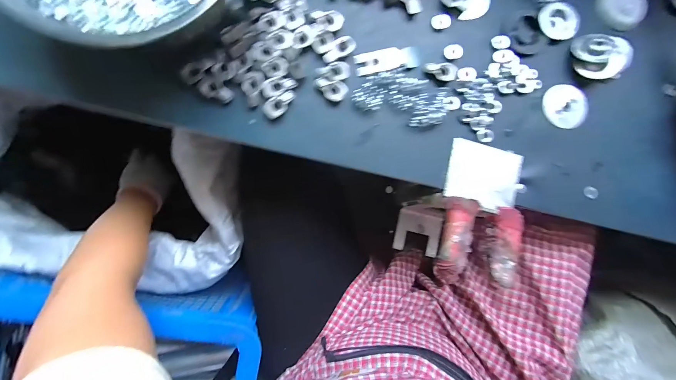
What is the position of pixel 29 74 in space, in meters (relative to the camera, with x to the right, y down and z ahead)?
(-0.272, -0.102, 0.266)

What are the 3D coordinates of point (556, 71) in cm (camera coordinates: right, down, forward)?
(23.2, -12.6, 32.1)

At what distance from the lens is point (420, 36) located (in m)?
0.306

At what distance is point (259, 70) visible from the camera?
279mm

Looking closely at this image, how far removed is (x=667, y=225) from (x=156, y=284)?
64.7cm

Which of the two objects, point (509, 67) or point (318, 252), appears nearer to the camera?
point (509, 67)

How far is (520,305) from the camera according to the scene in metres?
0.379

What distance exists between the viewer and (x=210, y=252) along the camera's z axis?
42.3cm

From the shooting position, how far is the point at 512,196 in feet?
1.014

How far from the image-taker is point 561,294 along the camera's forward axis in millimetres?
354

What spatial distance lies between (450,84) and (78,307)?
0.399 m

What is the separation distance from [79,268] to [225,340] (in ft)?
0.555

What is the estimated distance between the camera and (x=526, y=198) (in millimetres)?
316

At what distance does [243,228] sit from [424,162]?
0.273 metres

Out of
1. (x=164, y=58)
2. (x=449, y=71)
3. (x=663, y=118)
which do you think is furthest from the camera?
(x=663, y=118)

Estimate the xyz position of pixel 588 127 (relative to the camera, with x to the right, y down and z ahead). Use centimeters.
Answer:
(26.7, -6.7, 32.2)

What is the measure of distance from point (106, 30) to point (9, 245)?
38.4 centimetres

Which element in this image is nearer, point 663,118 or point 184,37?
point 184,37

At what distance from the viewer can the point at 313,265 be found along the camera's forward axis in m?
0.463

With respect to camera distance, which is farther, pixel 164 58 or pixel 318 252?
pixel 318 252

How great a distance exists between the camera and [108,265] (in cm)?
29.9

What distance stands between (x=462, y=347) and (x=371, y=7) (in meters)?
0.419

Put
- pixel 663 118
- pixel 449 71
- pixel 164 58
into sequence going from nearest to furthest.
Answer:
pixel 164 58 < pixel 449 71 < pixel 663 118
